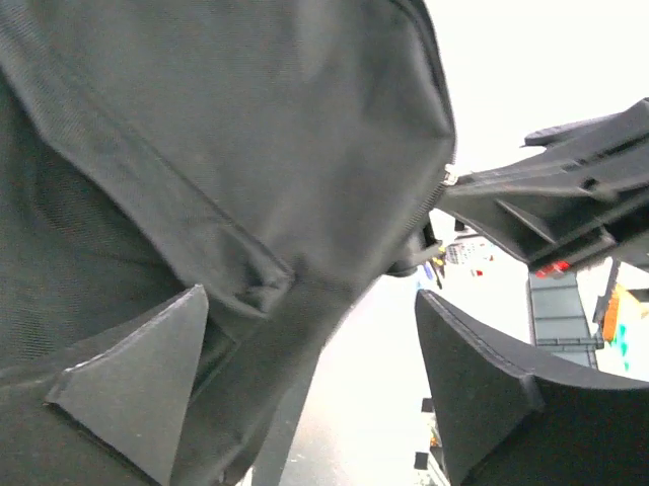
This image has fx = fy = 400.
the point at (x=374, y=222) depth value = 23.0 centimeters
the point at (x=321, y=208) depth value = 25.0 centimeters
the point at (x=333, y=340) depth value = 53.5 centimeters
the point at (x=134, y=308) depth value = 24.7 centimeters
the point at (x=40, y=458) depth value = 6.4 centimeters
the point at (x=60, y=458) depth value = 6.8 centimeters
